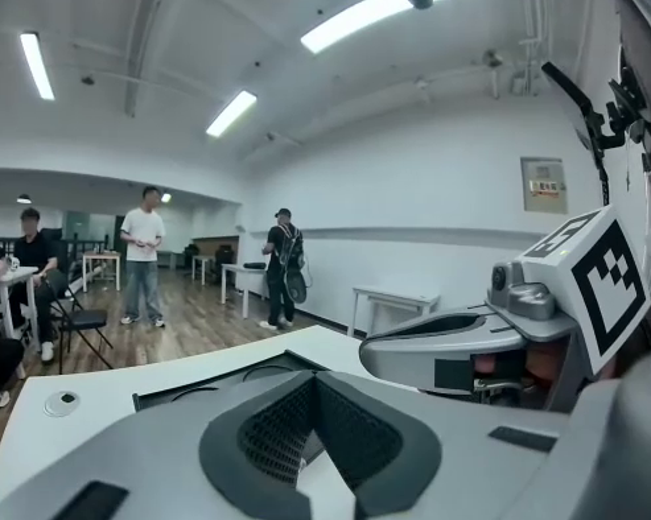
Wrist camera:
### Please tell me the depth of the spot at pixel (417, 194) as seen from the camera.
about 218.9 cm

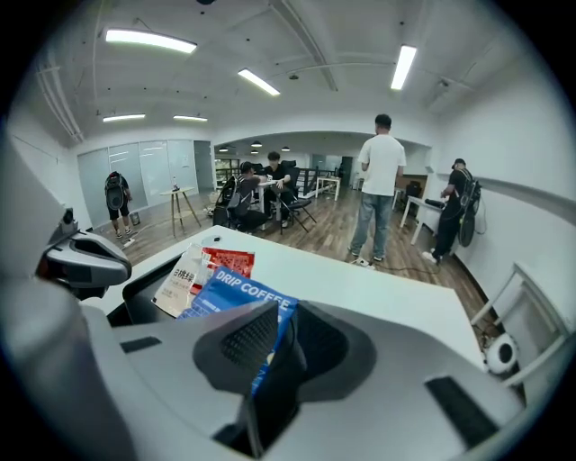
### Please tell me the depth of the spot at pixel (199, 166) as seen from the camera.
about 456.8 cm

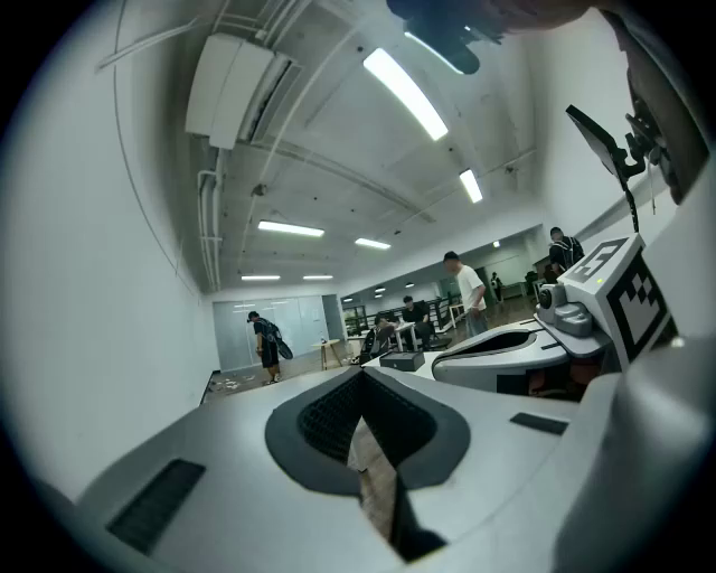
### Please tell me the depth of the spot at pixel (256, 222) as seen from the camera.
about 346.9 cm

